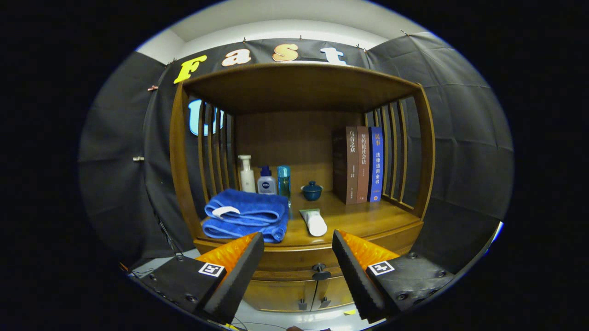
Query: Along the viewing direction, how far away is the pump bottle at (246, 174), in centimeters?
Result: The camera is 44 centimeters from the pump bottle at (246, 174).
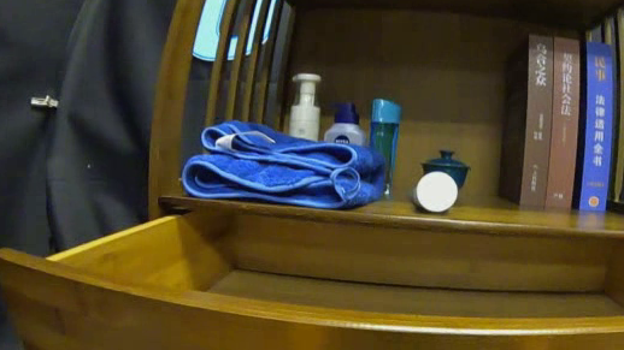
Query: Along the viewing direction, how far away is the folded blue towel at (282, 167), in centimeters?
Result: The camera is 36 centimeters from the folded blue towel at (282, 167).
